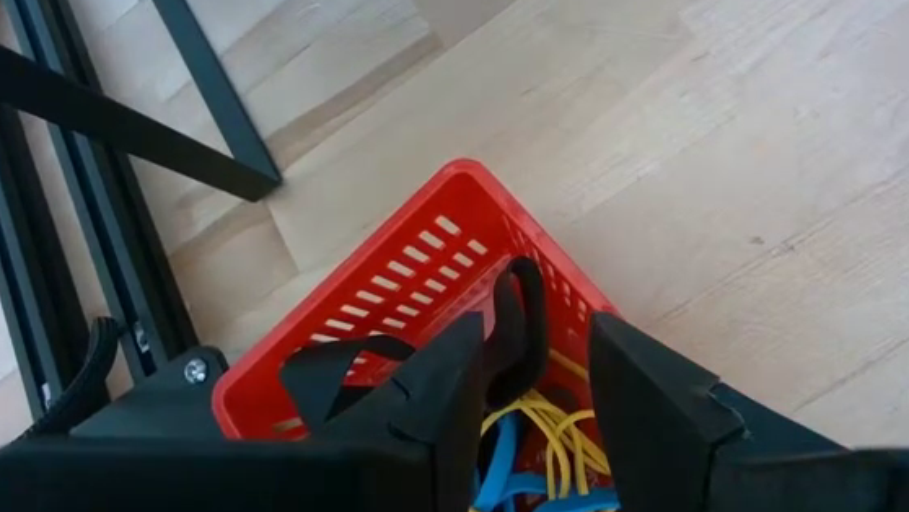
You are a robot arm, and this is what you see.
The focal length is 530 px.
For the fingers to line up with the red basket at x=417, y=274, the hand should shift 1.3 inches to the left.
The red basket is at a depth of 7.2 inches.
